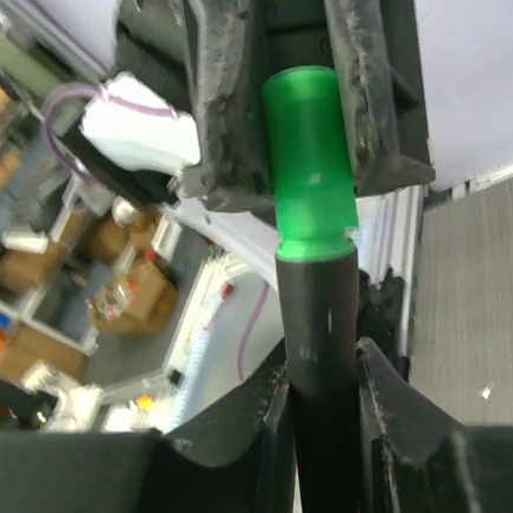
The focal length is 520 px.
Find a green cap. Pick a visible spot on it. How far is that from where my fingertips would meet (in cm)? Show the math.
Where the fingertips would meet: pixel (324, 341), depth: about 14.9 cm
Green cap: pixel (308, 143), depth: about 8.7 cm
Forward = object depth - fingertip depth = 8.7 - 14.9 = -6.2 cm
Right of the fingertips: about -0.1 cm
Down from the fingertips: about -4.1 cm
Straight-line distance = sqrt(forward^2 + right^2 + down^2) = sqrt((-6.2)^2 + (-0.1)^2 + (-4.1)^2) = 7.4 cm
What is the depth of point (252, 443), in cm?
7.1
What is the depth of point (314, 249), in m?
0.095
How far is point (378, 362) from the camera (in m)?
0.115
